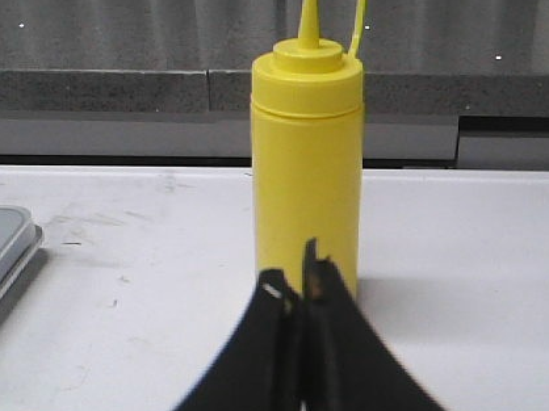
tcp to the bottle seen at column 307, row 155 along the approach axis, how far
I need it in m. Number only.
0.211
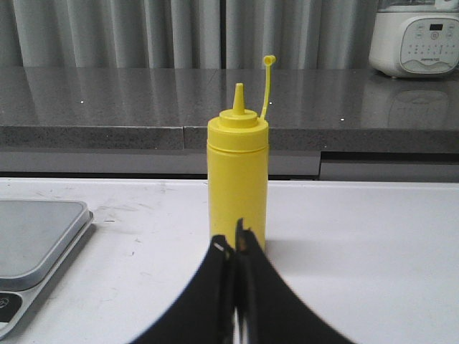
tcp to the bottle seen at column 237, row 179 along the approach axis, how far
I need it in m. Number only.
0.211
